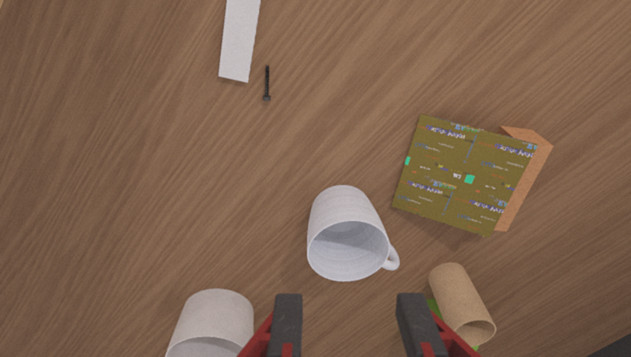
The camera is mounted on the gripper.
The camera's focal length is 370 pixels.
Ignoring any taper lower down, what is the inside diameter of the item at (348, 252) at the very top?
0.08 m
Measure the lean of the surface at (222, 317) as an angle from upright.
4 deg
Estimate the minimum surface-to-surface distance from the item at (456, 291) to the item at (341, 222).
0.09 m
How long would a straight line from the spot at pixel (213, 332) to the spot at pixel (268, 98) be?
0.28 m
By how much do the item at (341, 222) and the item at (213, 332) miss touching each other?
0.15 m
